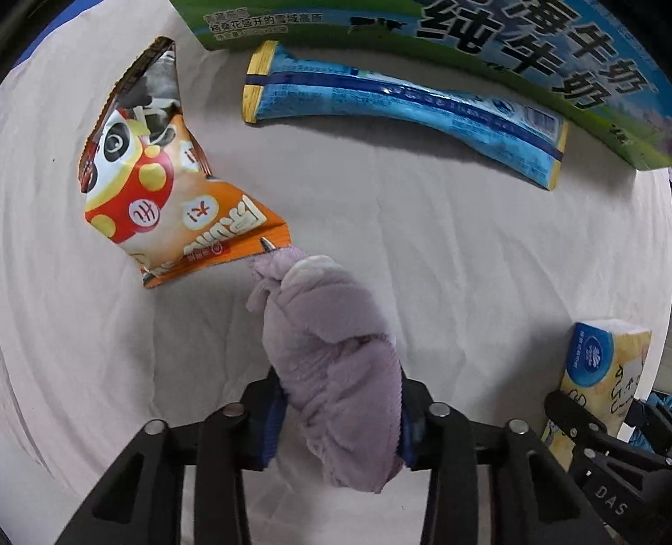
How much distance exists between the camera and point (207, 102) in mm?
155

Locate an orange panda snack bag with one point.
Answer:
[155,180]

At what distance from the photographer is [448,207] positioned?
15.6cm

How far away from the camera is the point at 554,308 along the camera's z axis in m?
0.148

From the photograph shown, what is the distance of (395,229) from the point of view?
15.7 centimetres

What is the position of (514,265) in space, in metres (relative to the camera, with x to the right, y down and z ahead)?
(0.116, -0.005, 0.152)

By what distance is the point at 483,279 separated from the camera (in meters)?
0.152

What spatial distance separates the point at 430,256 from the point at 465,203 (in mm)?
42

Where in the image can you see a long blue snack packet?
(403, 105)

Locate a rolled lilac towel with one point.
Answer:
(332,362)

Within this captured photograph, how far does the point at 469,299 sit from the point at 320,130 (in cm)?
13.9

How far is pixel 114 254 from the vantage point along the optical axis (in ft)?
0.495

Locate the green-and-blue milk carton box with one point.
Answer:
[488,38]

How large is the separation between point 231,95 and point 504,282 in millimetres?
224

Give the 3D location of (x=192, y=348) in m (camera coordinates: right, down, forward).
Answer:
(-0.086, 0.045, 0.144)

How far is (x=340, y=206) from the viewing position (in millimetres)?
158

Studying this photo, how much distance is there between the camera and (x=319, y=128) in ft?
0.514

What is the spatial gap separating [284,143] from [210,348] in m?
0.132
